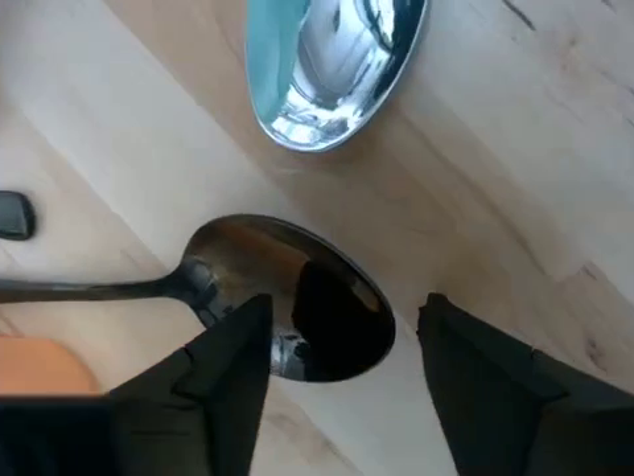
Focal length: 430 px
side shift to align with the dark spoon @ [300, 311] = left 1 cm
